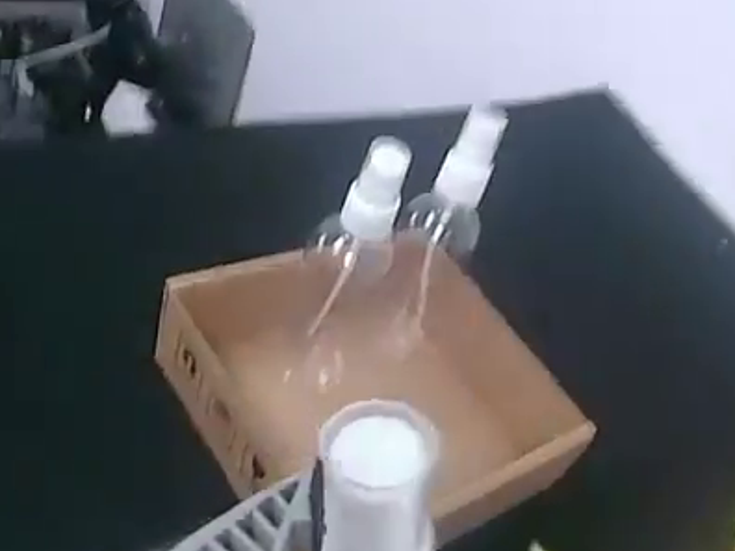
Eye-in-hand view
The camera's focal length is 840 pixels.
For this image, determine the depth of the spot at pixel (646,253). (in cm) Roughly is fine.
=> 71 centimetres.
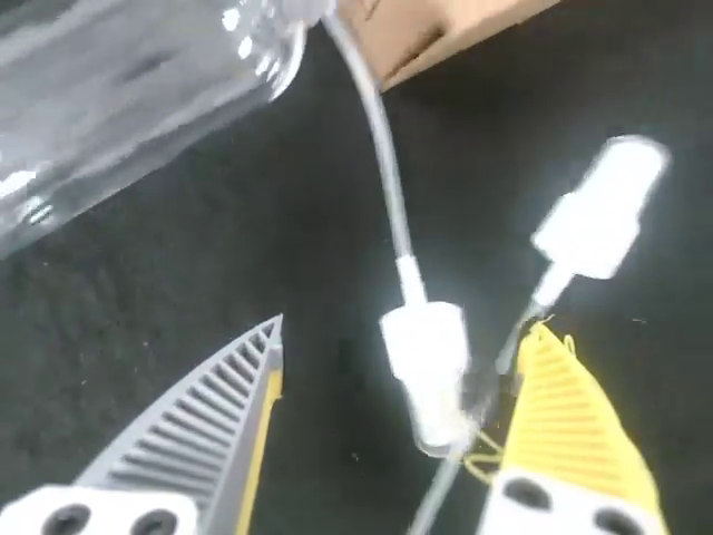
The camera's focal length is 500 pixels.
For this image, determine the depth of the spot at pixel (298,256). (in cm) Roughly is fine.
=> 18 centimetres.
